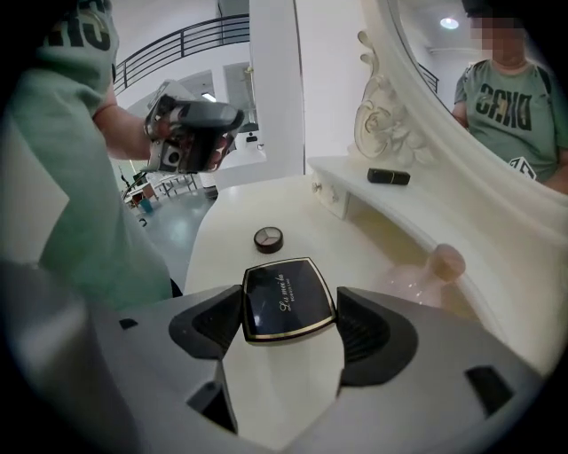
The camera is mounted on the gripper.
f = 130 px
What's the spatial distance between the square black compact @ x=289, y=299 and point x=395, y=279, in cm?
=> 16.8
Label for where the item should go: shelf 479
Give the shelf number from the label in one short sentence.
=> The item should go on shelf 479.
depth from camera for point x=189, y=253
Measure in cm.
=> 144.9
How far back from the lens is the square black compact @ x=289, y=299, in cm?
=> 8.9
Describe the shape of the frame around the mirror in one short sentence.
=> The mirror's frame is curved, with ornate carving on its side.
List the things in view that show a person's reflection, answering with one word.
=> Mirror
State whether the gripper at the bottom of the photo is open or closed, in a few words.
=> Partly open, around an object
